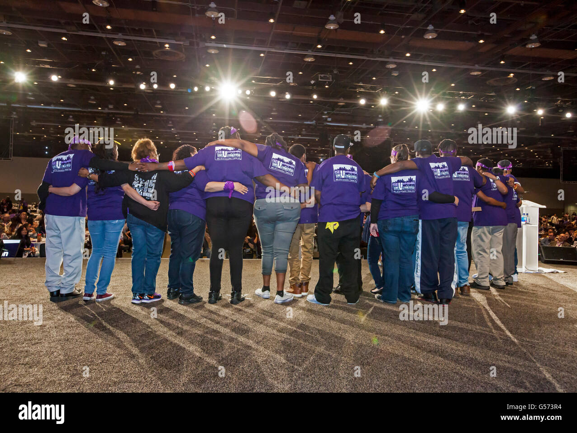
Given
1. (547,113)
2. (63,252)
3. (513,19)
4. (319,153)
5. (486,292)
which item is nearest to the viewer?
(63,252)

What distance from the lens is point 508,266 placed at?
16.5ft

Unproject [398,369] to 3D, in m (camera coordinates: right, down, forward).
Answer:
(0.59, 0.82, 2.00)

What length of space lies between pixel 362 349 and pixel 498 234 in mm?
3444

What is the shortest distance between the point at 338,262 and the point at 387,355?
1.64 meters

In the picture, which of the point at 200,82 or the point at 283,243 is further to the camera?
the point at 200,82

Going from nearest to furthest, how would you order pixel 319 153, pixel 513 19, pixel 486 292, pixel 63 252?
pixel 63 252 → pixel 486 292 → pixel 513 19 → pixel 319 153

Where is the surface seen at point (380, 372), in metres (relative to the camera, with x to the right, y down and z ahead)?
(0.48, 0.81, 1.95)

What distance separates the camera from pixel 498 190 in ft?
16.0

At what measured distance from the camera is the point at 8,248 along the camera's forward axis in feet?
24.2

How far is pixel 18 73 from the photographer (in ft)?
37.8

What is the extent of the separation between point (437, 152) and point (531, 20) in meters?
9.11

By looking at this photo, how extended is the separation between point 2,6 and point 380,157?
9.39 meters

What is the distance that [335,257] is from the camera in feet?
11.8

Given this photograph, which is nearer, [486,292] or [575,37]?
[486,292]

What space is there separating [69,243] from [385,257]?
3.06 meters

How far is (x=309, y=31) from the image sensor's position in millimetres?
9045

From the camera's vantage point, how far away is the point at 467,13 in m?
7.82

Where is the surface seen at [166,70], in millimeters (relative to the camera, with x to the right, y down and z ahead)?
(-3708, -4444, 11430)

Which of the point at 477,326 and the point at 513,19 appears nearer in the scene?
the point at 477,326

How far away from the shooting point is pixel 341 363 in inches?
81.7

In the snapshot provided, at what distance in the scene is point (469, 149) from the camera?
2180cm

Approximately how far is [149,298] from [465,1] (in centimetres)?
791
